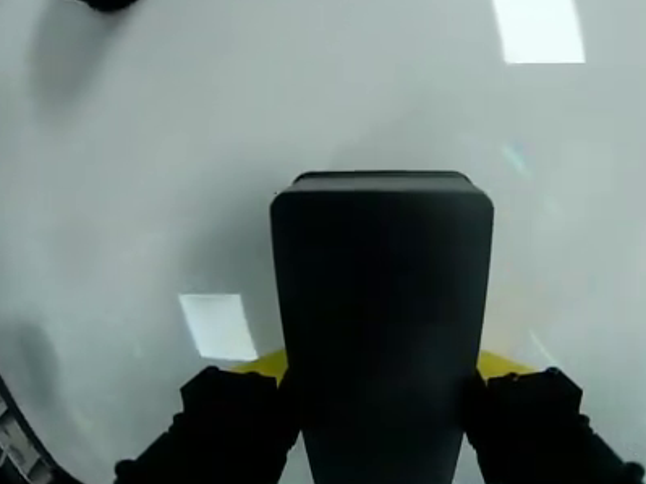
Prompt: Looking at this photo, what's the depth of pixel (539, 196)? Report lengths in mm.
Response: 88 mm

Prompt: Looking at this photo, what's the depth of pixel (199, 42)? Report lengths in mm.
Response: 100 mm

Prompt: Looking at this photo, what's the depth of pixel (298, 295)? Report lengths in mm.
Response: 80 mm

